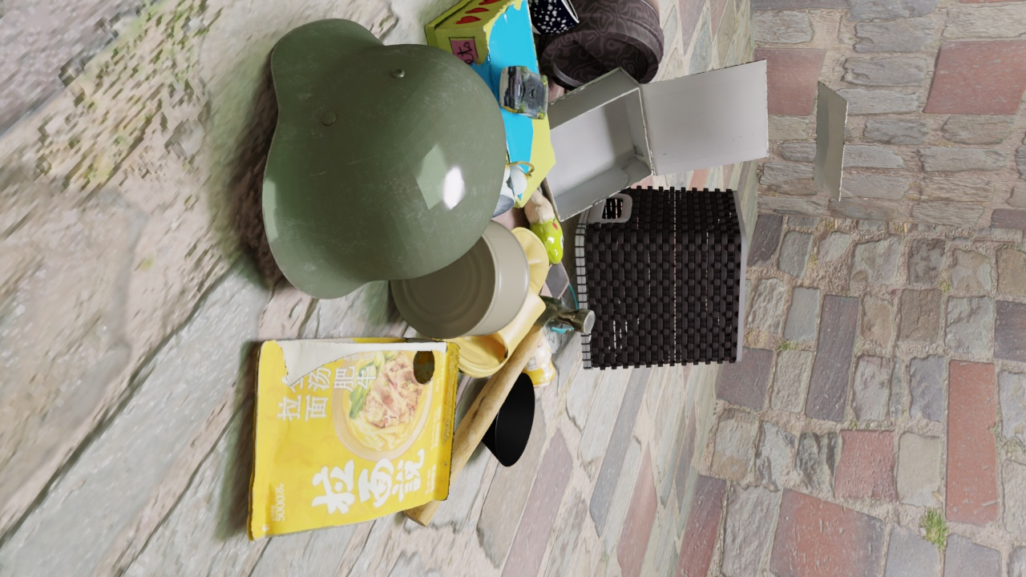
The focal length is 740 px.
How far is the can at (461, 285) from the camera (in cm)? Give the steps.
Edge pixels: (406, 323), (525, 252)
True span ~ 14.2 cm
Apparent span = sqrt((525 - 406)**2 + (323 - 252)**2) = 139 px
Depth = focal length * true span / apparent span = 740 * 14.2 / 139 = 75.6 cm
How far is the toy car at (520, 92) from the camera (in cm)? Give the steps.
Edge pixels: (523, 65), (523, 115)
True span ~ 5.3 cm
Apparent span = 115 - 65 = 50 px
Depth = focal length * true span / apparent span = 740 * 5.3 / 50 = 78.4 cm
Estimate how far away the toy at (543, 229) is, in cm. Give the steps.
Edge pixels: (531, 194), (561, 262)
True span ~ 10.3 cm
Apparent span = sqrt((561 - 531)**2 + (262 - 194)**2) = 74 px
Depth = focal length * true span / apparent span = 740 * 10.3 / 74 = 103.0 cm
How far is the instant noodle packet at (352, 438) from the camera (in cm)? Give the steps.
Edge pixels: (253, 435), (453, 435)
True span ~ 18.2 cm
Apparent span = 453 - 253 = 200 px
Depth = focal length * true span / apparent span = 740 * 18.2 / 200 = 67.3 cm
